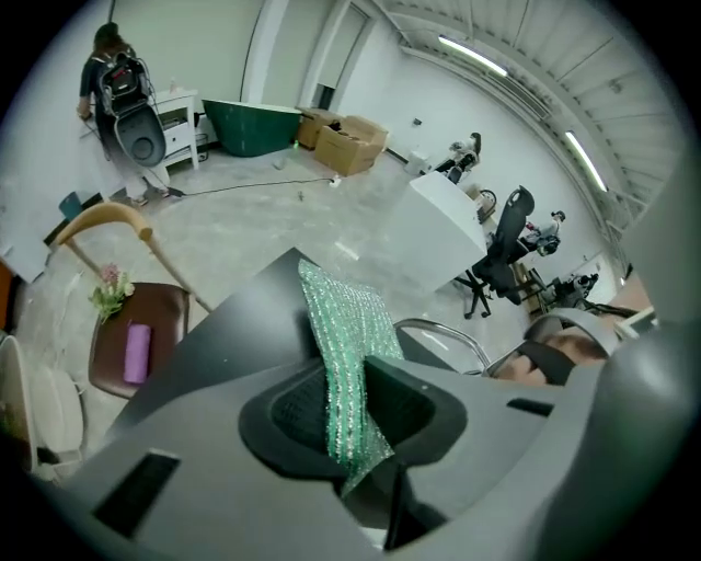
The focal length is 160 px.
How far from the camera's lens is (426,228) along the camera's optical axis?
3.673 ft

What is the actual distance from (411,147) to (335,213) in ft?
11.846

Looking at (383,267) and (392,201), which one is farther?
(392,201)

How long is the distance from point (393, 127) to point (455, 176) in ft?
7.268

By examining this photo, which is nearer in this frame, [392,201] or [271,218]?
[271,218]

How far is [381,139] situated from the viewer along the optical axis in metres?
1.905

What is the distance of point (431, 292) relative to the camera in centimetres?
138.6

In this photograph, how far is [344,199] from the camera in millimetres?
1615

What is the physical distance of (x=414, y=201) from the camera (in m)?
1.058

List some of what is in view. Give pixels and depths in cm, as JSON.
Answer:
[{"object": "green glittery scouring cloth", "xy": [344, 328], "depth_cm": 9.5}]

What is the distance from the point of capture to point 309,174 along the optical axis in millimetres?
1658

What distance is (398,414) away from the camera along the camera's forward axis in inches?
2.72

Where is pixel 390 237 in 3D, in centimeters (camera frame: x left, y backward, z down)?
(-34.6, -132.0, -33.4)

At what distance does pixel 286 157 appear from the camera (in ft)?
5.662

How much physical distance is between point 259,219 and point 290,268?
1200mm

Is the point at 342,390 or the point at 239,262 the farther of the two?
the point at 239,262

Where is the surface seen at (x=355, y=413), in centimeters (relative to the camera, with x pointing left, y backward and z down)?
(-0.4, -7.5, 7.4)
